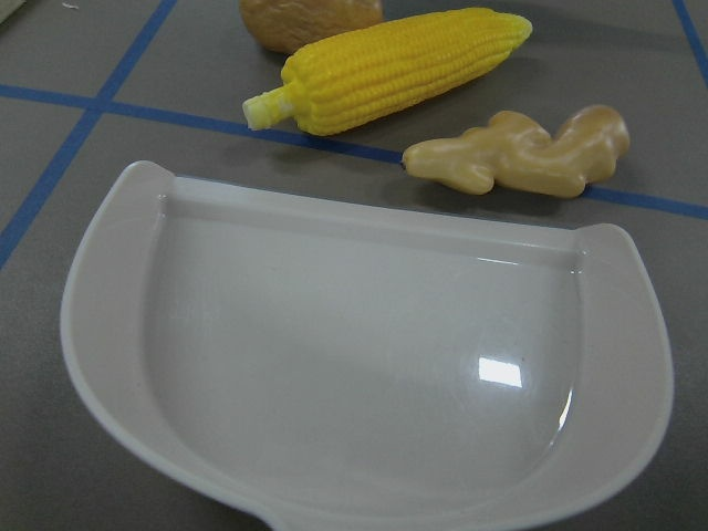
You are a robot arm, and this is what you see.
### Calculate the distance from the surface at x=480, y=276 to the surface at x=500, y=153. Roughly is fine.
68 mm

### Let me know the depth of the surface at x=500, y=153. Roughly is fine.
272 mm.

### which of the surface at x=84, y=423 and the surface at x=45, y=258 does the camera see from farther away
The surface at x=45, y=258 is further.

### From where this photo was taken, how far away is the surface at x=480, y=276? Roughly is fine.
Its depth is about 255 mm.

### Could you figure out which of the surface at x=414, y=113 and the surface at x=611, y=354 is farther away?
The surface at x=414, y=113 is the more distant one.

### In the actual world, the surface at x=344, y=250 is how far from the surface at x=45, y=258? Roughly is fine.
Best guess: 141 mm.

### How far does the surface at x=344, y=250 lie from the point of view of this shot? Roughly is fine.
That's 256 mm.

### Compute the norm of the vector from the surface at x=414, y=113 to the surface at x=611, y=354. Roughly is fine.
That's roughly 183 mm.

